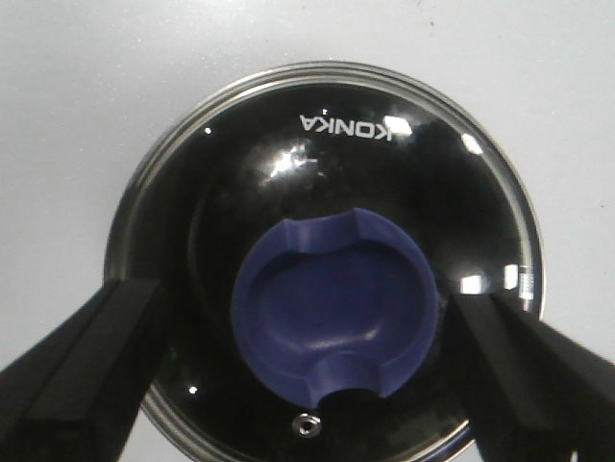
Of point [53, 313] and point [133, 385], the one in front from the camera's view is point [133, 385].
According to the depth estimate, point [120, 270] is seven inches from the camera.
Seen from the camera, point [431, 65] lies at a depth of eleven inches.
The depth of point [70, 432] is three inches.
